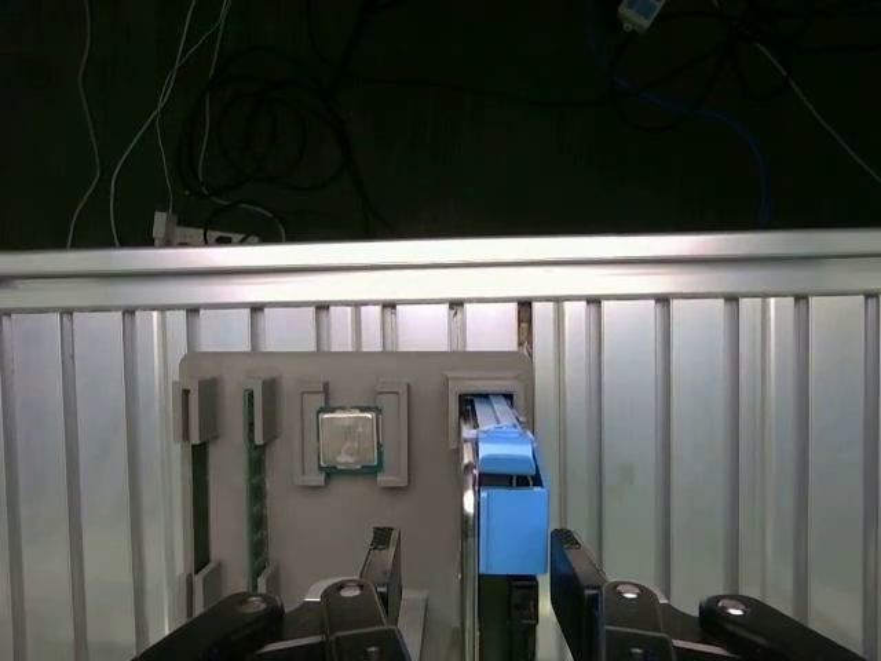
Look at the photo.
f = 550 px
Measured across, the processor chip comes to 0.034 m.
